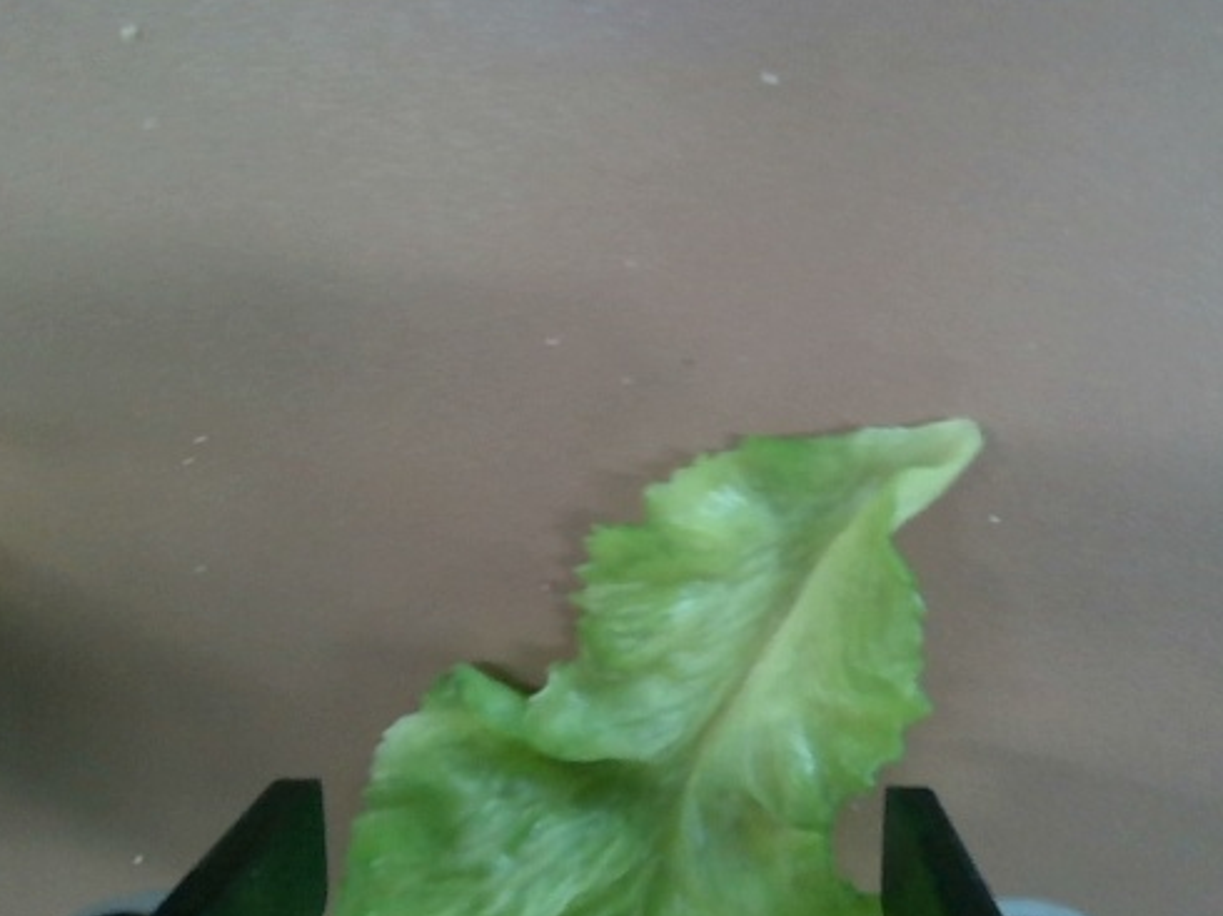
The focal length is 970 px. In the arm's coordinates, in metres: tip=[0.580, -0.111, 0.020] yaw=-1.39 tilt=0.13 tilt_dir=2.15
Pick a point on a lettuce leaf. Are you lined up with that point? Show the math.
Lettuce leaf: at (595, 857)
Where the gripper would land: (621, 778)
Offset right in the image ≈ -0.005 m
Offset up in the image ≈ -0.014 m
Image right, in the arm's axes = (cos(yaw), sin(yaw)) = (cos(-1.39), sin(-1.39)) = (0.180, -0.984)
Image up, in the arm's axes = (-sin(yaw), cos(yaw)) = (0.984, 0.180)
Move = offset right × image right + offset up × image up = -0.005 × (0.180, -0.984) + (-0.014) × (0.984, 0.180) = (-0.015, 0.002) m
New position = tip + move = (0.580, -0.111) + (-0.015, 0.002) = (0.565, -0.109) m
Distance to move = √((-0.015)² + 0.002²) = 0.015 m
Lined up (within 0.02 m)? 0.015 < 0.02, so yes
